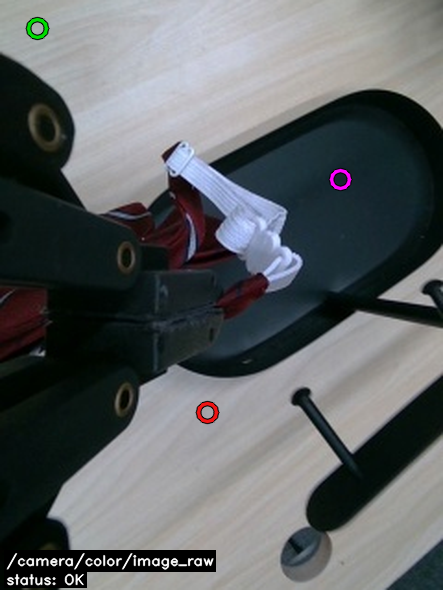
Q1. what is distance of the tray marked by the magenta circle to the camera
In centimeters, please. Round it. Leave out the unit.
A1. 34

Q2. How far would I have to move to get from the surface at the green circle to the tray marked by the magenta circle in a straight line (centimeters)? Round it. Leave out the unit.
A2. 26

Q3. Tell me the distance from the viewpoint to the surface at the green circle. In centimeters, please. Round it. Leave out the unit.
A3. 27

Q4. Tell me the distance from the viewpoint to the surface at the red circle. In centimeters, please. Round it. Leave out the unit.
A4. 33

